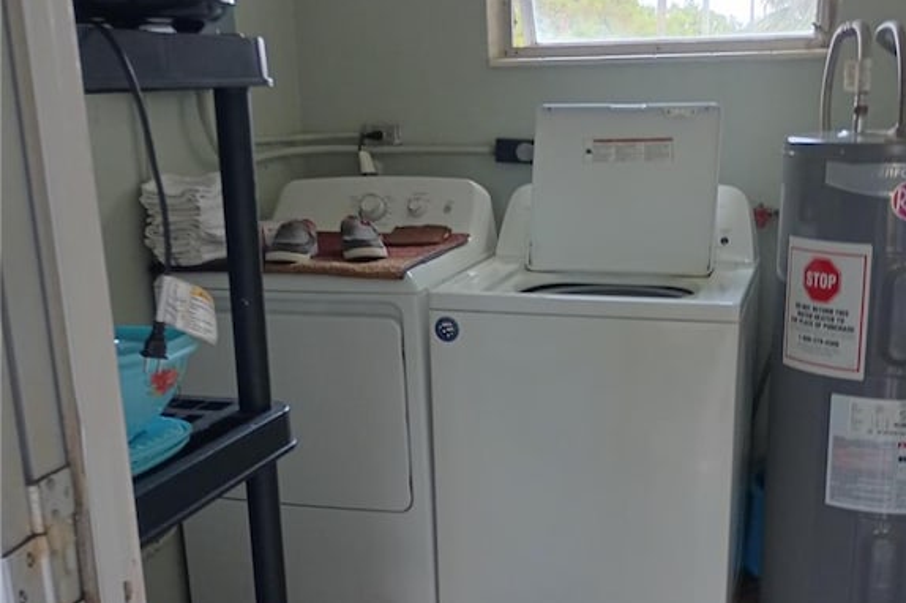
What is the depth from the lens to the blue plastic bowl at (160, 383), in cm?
104.4
